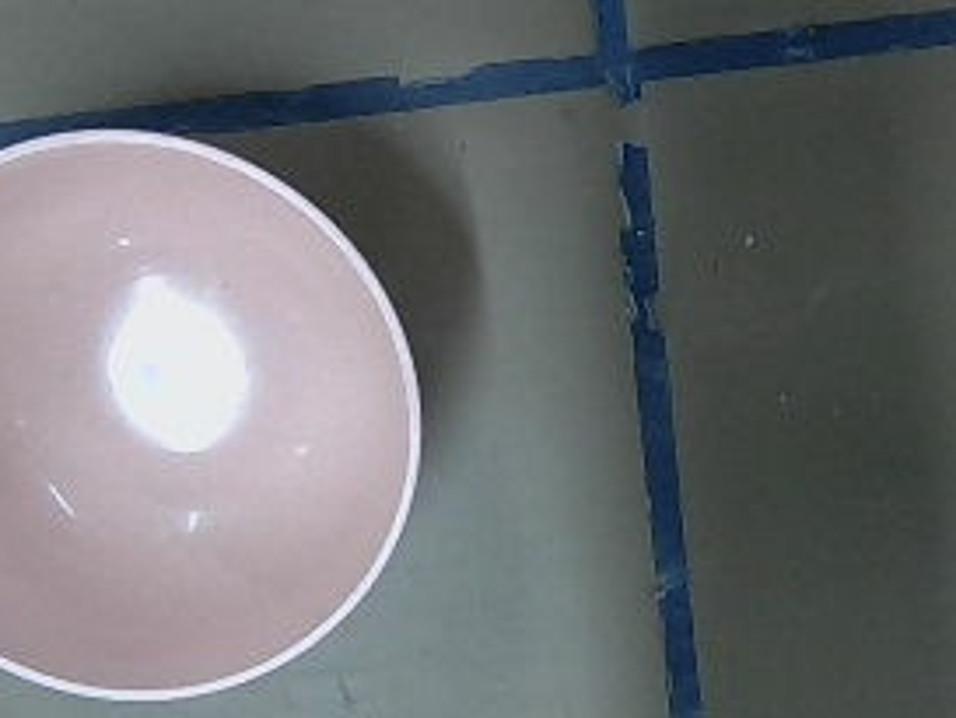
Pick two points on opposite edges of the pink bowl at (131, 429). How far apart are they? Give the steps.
Real span: about 14.6 cm
Opposite edges: (126, 134), (126, 698)
Span in pixels = 698 - 134 = 564 px
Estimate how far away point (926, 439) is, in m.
0.489
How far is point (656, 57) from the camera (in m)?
0.463
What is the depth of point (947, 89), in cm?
46.7
